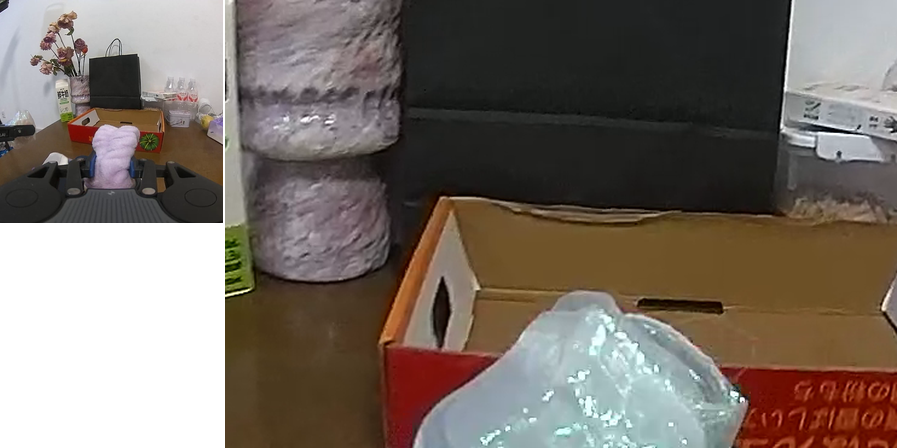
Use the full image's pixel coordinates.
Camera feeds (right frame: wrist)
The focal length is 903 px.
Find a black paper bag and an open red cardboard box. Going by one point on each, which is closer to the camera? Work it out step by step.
Black paper bag: pixel (606, 18), depth ≈ 57.7 cm
Open red cardboard box: pixel (839, 427), depth ≈ 39.4 cm
Compare the depths: 39.4 < 57.7
Answer: open red cardboard box
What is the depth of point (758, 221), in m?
0.597
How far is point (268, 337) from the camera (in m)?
0.532
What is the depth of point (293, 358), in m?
0.512
